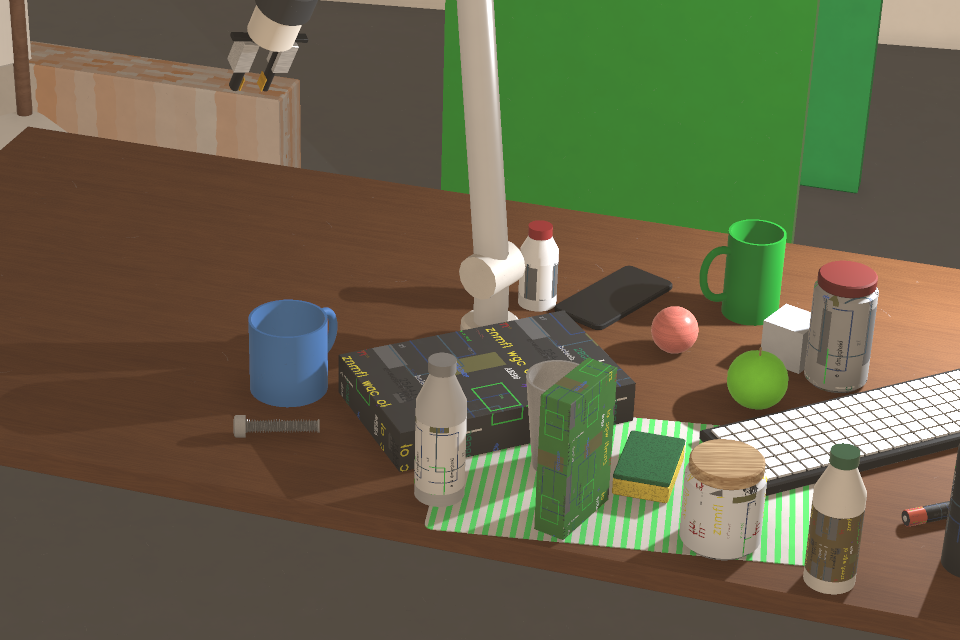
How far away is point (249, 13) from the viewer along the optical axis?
5719mm

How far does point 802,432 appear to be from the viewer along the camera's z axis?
2.52 meters

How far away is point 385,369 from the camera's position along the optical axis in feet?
8.37

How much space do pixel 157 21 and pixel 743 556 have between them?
363.7 centimetres

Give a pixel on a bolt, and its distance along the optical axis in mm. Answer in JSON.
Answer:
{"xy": [271, 426], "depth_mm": 2508}

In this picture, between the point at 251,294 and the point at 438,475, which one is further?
the point at 251,294

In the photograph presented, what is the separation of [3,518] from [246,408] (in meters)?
1.27

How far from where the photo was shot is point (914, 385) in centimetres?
262.2

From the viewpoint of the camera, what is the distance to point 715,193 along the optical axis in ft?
13.94

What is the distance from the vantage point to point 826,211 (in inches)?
189.41

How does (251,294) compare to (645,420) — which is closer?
(645,420)

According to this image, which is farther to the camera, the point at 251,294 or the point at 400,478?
the point at 251,294

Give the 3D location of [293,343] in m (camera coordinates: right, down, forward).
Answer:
(-0.211, 0.027, 2.533)

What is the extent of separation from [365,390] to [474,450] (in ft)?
0.46

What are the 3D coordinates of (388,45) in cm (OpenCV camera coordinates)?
(-22.7, -68.0, 555.8)

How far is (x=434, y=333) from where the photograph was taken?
8.970ft

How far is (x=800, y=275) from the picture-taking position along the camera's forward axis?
9.498 ft

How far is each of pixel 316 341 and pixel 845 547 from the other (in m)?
0.66

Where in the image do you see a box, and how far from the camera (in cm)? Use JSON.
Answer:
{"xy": [575, 447], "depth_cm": 231.1}
